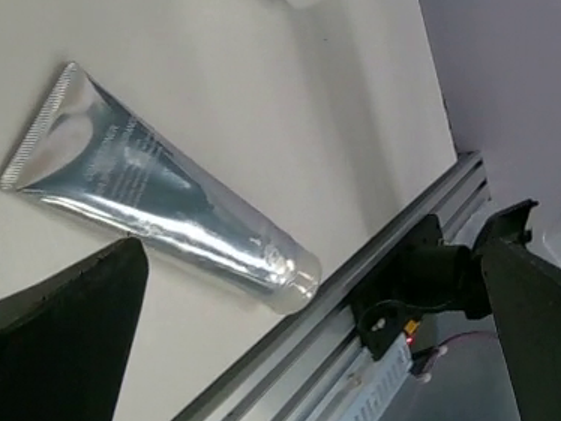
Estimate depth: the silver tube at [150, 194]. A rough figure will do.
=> Around 317 mm.
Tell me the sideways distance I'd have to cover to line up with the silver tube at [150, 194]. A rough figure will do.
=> Left by 93 mm.
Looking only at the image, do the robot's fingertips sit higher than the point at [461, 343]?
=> Yes.
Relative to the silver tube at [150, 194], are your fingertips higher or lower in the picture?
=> Lower.
